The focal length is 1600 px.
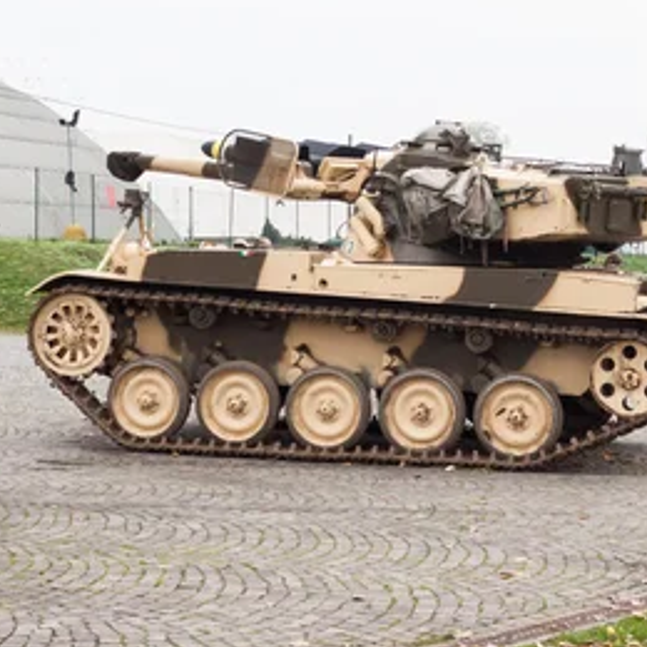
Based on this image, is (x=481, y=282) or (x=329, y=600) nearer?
(x=329, y=600)

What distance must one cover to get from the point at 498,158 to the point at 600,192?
4.79 feet

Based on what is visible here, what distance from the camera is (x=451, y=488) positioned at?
1259 cm

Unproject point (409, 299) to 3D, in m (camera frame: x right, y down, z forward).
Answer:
(0.75, -0.21, 14.02)

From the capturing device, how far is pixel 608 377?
13.8 m

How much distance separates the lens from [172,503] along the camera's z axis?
37.9 feet

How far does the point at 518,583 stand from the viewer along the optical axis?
29.1ft

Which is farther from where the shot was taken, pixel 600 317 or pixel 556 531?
pixel 600 317

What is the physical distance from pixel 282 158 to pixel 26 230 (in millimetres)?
40697

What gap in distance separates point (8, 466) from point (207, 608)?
5.70 meters

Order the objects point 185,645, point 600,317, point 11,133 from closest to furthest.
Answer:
point 185,645, point 600,317, point 11,133

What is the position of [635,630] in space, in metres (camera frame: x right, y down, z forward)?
(1.46, 1.43, 7.69)

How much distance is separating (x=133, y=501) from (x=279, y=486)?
4.73 ft

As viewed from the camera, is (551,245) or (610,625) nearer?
(610,625)

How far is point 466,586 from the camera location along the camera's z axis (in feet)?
28.8

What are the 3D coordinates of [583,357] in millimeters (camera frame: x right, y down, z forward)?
(2245, 282, 13924)

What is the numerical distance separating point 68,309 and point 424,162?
3605mm

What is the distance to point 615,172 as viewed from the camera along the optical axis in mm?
14844

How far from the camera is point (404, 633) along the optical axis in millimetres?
7696

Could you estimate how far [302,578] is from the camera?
8.90 metres

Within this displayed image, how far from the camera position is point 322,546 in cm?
992

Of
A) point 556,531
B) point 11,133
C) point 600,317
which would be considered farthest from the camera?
point 11,133

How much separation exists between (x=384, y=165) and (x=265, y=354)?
2.12 m
